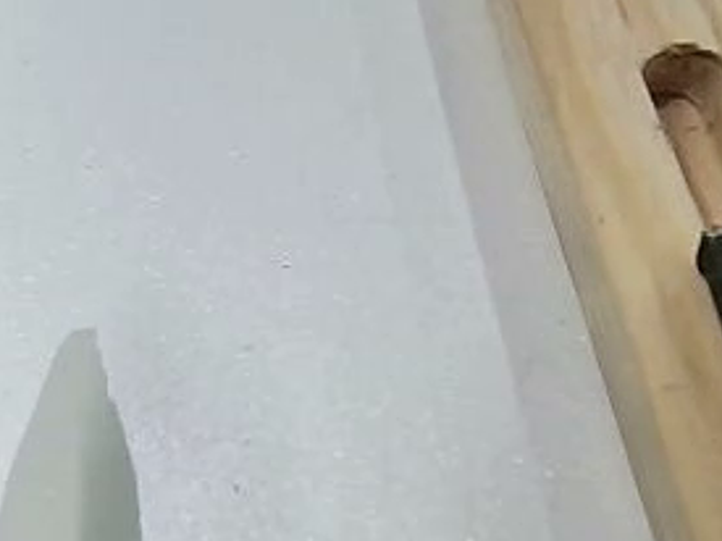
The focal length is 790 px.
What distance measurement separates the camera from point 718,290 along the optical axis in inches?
3.46

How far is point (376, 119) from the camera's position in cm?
13.2

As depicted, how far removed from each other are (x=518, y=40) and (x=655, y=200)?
0.04 metres

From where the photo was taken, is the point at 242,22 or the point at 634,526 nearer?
the point at 634,526

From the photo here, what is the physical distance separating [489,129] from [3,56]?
3.44 inches

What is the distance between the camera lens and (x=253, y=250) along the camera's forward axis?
0.411 feet

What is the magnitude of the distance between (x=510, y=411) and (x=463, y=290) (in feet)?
0.06

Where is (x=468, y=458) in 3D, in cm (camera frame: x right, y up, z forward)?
(1.5, -2.6, 11.2)

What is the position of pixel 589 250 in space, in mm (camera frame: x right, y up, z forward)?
(30, 3, 106)

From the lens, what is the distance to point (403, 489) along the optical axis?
111 mm

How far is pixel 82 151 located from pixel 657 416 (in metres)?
0.10

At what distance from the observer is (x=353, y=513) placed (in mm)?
110

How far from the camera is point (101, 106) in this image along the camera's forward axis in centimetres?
13.4

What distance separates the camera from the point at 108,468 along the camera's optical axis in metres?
0.11

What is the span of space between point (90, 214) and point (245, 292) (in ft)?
0.10

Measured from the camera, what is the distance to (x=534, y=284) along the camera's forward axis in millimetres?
121

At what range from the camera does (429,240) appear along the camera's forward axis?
124mm

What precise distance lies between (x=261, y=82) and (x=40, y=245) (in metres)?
0.04

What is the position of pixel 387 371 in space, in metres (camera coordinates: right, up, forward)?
(0.004, -0.015, 0.117)
